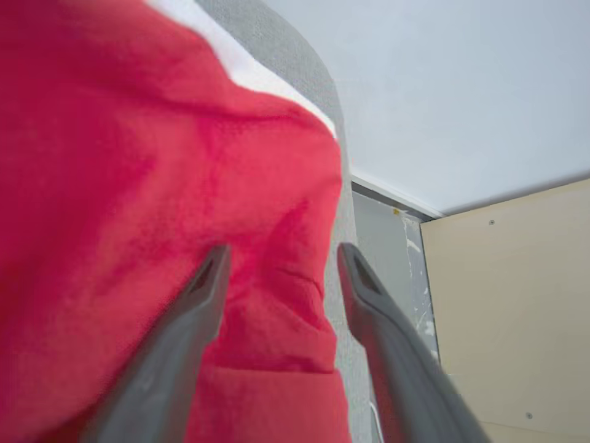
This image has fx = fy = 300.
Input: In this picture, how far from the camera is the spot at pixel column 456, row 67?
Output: Somewhere near 43.6 centimetres.
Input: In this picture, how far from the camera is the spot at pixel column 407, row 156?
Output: Somewhere near 61.8 centimetres.
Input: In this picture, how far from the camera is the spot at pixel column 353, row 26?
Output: Somewhere near 37.9 centimetres.
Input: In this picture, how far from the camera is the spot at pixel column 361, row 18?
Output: Somewhere near 36.9 centimetres.
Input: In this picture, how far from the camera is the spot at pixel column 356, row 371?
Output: Somewhere near 17.7 centimetres.
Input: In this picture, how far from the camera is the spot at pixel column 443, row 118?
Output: Somewhere near 52.7 centimetres.
